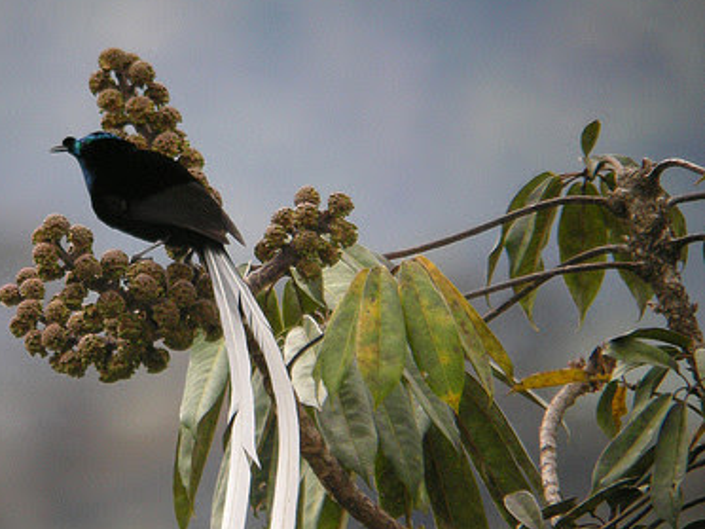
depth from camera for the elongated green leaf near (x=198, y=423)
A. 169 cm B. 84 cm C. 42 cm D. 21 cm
A
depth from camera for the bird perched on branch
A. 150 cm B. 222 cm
A
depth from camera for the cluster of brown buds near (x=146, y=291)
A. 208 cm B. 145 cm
B
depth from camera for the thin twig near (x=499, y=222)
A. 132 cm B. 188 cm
B
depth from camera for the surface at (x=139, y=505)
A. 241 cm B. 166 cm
A
